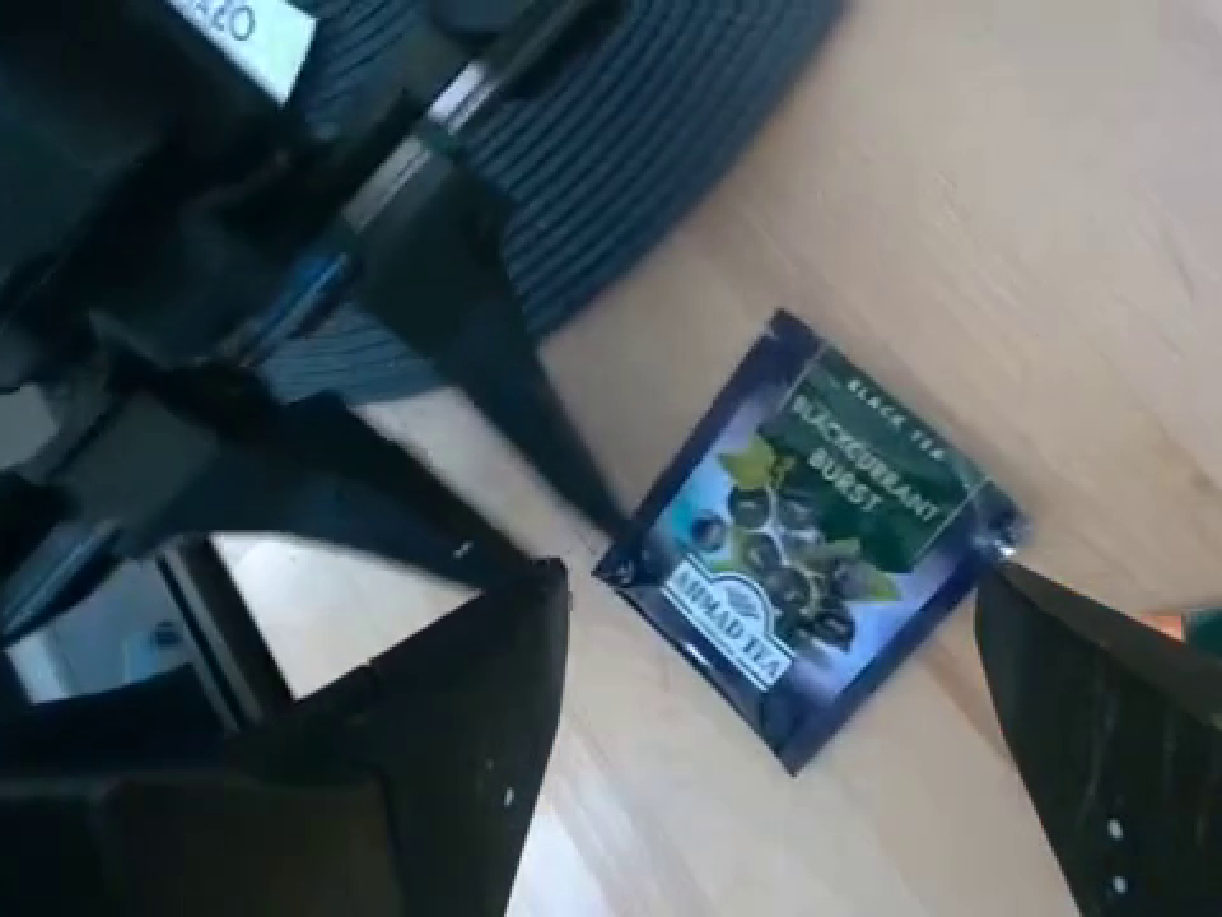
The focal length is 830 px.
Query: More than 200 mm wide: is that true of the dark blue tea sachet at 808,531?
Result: no
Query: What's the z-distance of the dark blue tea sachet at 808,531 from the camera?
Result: The dark blue tea sachet at 808,531 sits about 0.158 m away.
